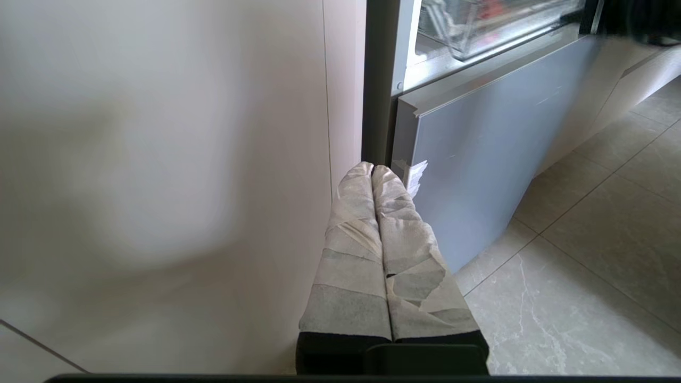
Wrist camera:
Operator: Hey, which is nearer the camera, the spot at pixel (x=188, y=117) or the spot at pixel (x=207, y=366)? Return JSON.
Robot: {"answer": "spot at pixel (x=188, y=117)"}
Operator: how far the white cabinet at pixel (x=160, y=160) from the spot at pixel (x=371, y=107)
Measure in millimetres. Return JSON.
Robot: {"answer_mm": 332}
Operator: Find the depth of the white cabinet at pixel (x=160, y=160). Measure in millimetres. Return JSON.
Robot: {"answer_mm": 392}
Operator: If you measured straight from the spot at pixel (x=188, y=117) to the spot at pixel (x=125, y=103) with a ruler, what would you get? Measure in millimetres. Return JSON.
Robot: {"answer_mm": 62}
Operator: Looking at this photo, what's the depth of the spot at pixel (x=182, y=308)? Measure in millimetres. Return JSON.
Robot: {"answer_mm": 565}
Operator: Which of these is closer to the viewer: the spot at pixel (x=192, y=158) or the spot at pixel (x=17, y=200)? Return JSON.
Robot: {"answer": "spot at pixel (x=17, y=200)"}
